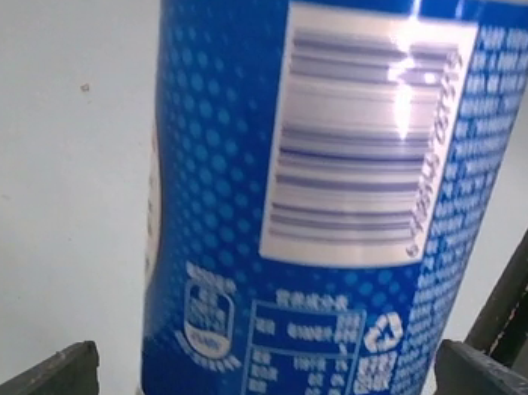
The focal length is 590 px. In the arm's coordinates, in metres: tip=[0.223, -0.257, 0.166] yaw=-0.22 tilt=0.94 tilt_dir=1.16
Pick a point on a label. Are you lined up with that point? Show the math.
Label: pixel (337, 116)
Where the gripper would land if lowered straight down: (266, 353)
Error right in the image ~ -0.009 m (measured parallel to the ground, though from here the point appears right of the landing spot)
Error up in the image ~ 0.037 m
Image right, in the arm's axes = (cos(yaw), sin(yaw)) = (cos(-0.22), sin(-0.22)) = (0.976, -0.218)
Image up, in the arm's axes = (-sin(yaw), cos(yaw)) = (0.218, 0.976)
Move = error right * image right + error up * image up = -0.009 * (0.976, -0.218) + 0.037 * (0.218, 0.976) = (-0.001, 0.038) m
Target = tip + move = (0.223, -0.257) + (-0.001, 0.038) = (0.222, -0.219) m
Length of the move = sqrt((-0.001)**2 + 0.038**2) = 0.038 m
Lined up (within 0.02 m)? 0.038 >= 0.02, so no
